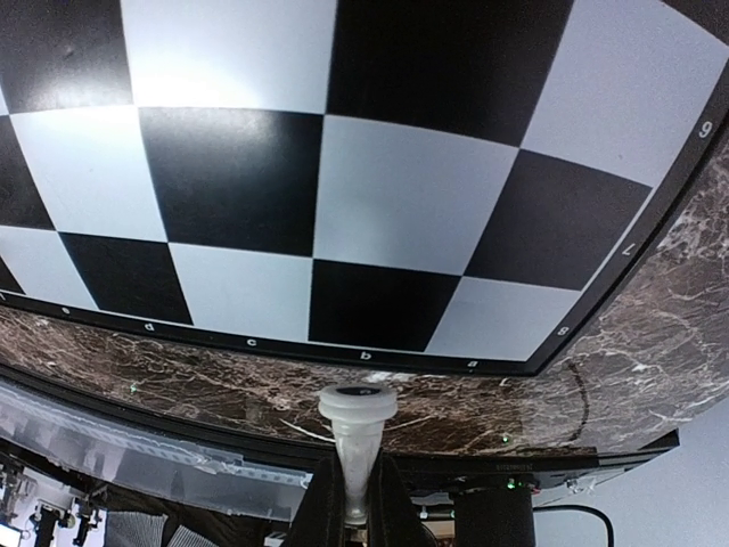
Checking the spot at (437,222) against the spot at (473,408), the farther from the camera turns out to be the spot at (473,408).
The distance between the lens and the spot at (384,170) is 0.06 metres.
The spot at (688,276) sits 0.10 metres from the camera.
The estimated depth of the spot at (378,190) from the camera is 0.07 metres.
